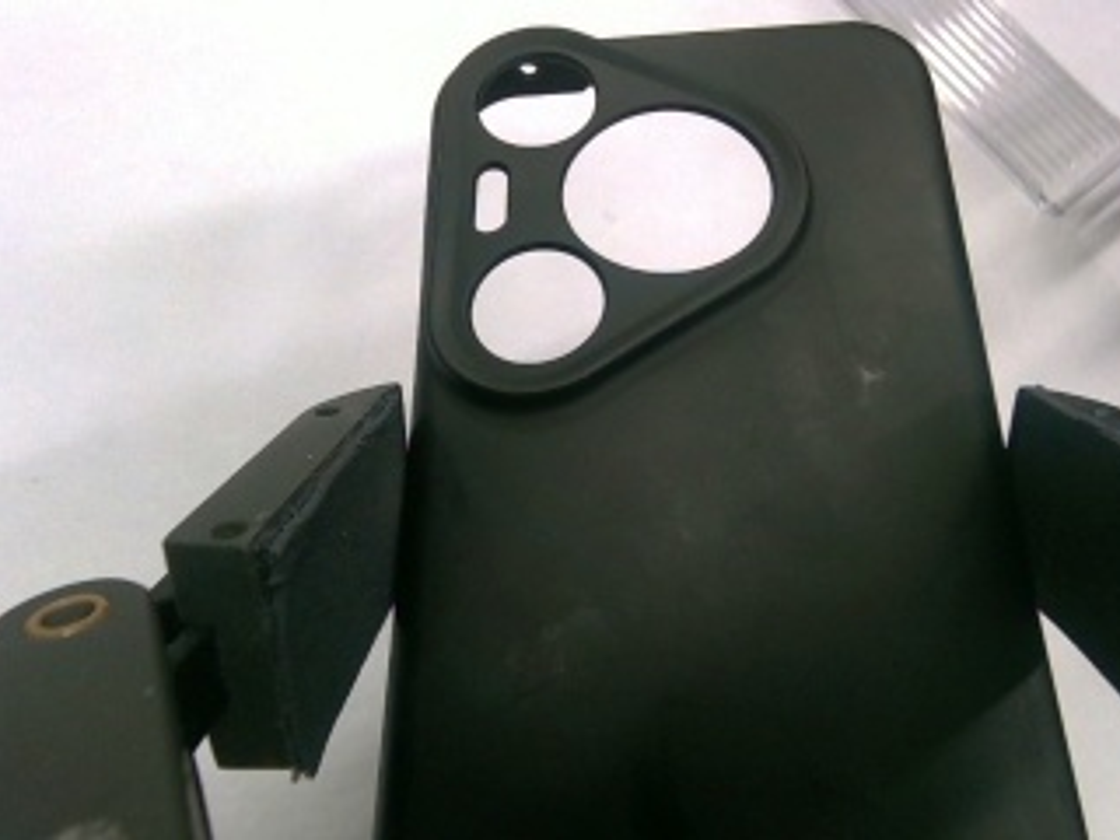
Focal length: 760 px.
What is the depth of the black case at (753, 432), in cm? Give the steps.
Actual span ~ 7.3 cm
Edges: (414, 432), (999, 432)
Apparent span = 999 - 414 = 585 px
Distance from the camera = focal length * actual span / apparent span = 760 * 7.3 / 585 = 9.5 cm
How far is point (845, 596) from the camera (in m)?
0.09
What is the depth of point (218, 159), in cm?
19.2
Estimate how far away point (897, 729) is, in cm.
8.2
